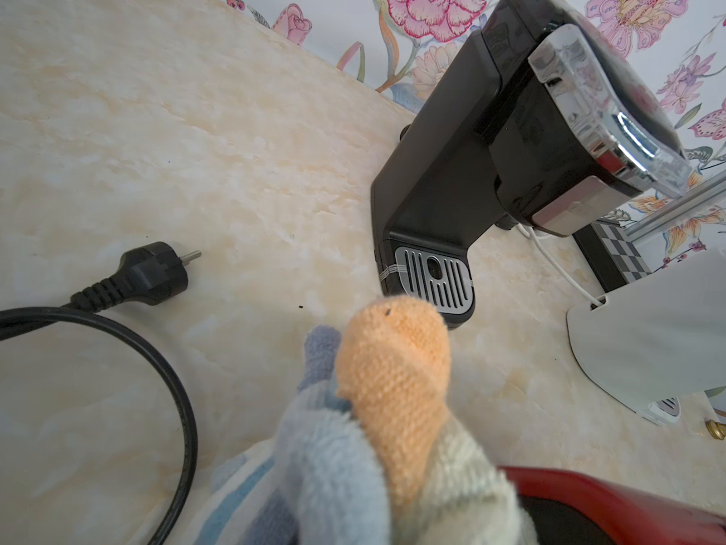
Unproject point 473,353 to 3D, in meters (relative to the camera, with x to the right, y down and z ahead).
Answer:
(0.125, 0.084, 0.333)

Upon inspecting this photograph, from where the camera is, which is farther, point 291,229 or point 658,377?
point 658,377

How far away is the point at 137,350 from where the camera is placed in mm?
197

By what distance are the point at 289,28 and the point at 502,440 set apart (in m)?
0.602

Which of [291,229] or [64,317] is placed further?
[291,229]

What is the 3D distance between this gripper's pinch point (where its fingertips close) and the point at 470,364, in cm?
25.6

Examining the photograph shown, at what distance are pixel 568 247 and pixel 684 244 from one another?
0.395m

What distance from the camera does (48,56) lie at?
284mm

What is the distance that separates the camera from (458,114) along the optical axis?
24.2 cm

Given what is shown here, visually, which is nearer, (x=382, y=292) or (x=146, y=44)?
(x=382, y=292)

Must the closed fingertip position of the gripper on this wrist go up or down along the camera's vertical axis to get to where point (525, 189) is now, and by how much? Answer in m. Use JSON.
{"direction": "up", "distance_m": 0.102}

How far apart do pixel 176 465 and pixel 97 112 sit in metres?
0.276

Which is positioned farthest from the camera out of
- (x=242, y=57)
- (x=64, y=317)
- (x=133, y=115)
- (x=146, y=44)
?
(x=242, y=57)

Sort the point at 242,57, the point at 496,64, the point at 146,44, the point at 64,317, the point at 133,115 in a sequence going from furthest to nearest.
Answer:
the point at 242,57
the point at 146,44
the point at 133,115
the point at 496,64
the point at 64,317

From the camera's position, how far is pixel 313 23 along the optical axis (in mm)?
472

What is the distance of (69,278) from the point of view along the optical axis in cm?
21.5

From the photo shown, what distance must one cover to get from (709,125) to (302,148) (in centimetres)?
78.7

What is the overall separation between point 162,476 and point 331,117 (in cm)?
39.6

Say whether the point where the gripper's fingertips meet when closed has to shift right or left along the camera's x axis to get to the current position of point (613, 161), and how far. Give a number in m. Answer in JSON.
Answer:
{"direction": "right", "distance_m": 0.127}

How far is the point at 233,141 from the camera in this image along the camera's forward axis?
32.7 cm

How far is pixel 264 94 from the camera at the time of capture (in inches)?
15.10

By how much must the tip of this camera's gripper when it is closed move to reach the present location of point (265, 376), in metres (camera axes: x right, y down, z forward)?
(-0.079, 0.024, 0.140)

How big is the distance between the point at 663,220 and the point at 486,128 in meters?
0.820

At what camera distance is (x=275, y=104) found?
38.3cm

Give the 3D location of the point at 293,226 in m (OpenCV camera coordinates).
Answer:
(-0.068, -0.043, 0.310)

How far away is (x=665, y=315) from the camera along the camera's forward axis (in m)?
0.328

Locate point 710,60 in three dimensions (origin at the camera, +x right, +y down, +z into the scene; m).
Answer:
(0.582, -0.332, 0.457)
